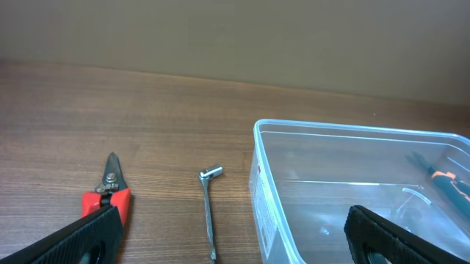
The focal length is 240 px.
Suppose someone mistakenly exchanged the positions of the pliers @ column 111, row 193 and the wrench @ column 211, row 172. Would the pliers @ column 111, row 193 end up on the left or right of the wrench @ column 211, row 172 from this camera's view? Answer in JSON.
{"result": "right"}

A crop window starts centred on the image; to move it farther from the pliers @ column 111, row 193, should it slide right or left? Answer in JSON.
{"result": "right"}

